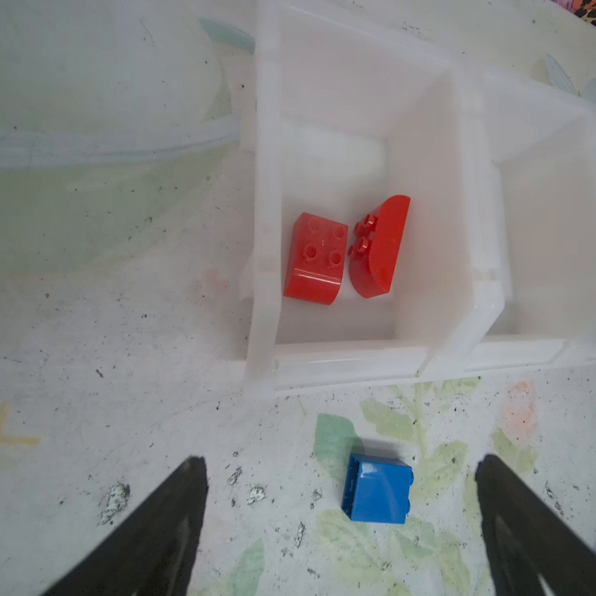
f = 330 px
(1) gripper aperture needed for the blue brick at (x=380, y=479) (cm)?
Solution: 4.0cm
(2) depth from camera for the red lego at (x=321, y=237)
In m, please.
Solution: 0.204m
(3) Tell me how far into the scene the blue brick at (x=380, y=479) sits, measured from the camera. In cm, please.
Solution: 20.3cm
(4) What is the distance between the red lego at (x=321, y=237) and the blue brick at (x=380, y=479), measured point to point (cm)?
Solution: 14.3cm
